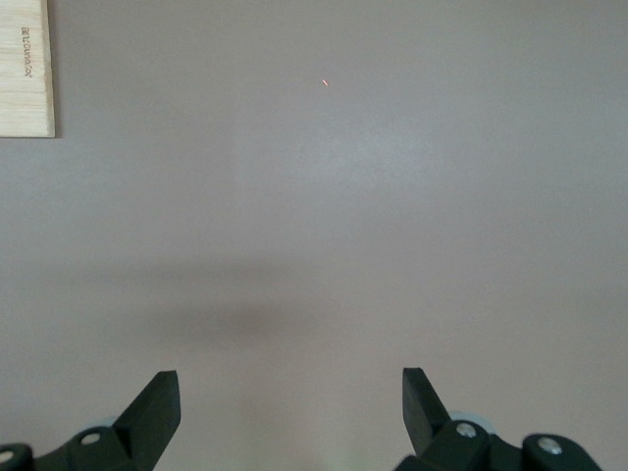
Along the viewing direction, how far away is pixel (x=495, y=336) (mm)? 639 millimeters.
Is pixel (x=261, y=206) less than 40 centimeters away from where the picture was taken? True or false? False.
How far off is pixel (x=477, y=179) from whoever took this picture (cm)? 61.0 centimeters.
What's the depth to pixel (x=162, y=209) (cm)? 59.8 centimeters.
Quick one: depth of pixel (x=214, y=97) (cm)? 58.3 centimeters.
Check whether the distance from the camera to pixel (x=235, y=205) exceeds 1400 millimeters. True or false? False.
